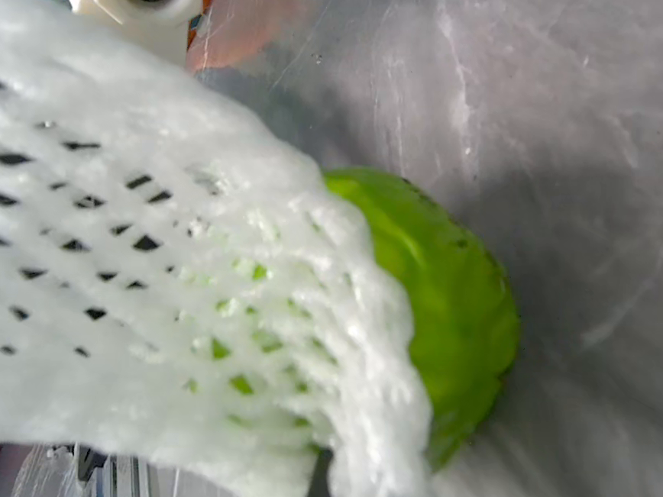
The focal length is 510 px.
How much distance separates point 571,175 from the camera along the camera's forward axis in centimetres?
12.9

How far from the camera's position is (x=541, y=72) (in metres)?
0.144

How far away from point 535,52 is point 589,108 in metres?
0.029

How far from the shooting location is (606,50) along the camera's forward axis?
12.8cm

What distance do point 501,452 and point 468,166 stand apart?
76 millimetres

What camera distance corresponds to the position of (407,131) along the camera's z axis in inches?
7.47

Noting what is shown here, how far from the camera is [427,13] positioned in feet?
0.651

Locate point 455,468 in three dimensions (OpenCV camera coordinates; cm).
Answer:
(3.2, 5.2, 13.9)

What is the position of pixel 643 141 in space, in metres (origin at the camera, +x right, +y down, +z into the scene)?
(0.072, -0.023, 0.116)

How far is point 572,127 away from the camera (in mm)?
132

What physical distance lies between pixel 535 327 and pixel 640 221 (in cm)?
3.3

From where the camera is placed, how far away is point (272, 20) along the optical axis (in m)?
0.360

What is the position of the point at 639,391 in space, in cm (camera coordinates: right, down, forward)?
(6.2, 2.6, 10.6)

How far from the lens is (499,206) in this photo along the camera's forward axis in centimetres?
14.6

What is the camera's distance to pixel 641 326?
4.28 inches
